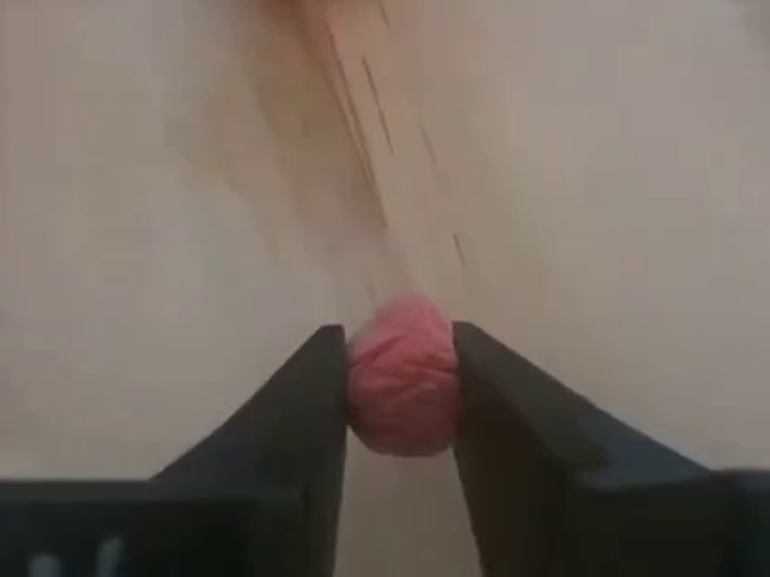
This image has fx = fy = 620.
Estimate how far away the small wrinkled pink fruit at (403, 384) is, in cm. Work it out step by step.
Physical size: about 2.5 cm
Edges: (403, 298), (403, 456)
Size in the image = 456 - 298 = 158 px
Distance from the camera = focal length * physical size / size in the image = 620 * 2.5 / 158 = 9.8 cm
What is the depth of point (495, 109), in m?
0.163
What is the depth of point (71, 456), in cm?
13.5
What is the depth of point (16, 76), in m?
0.181
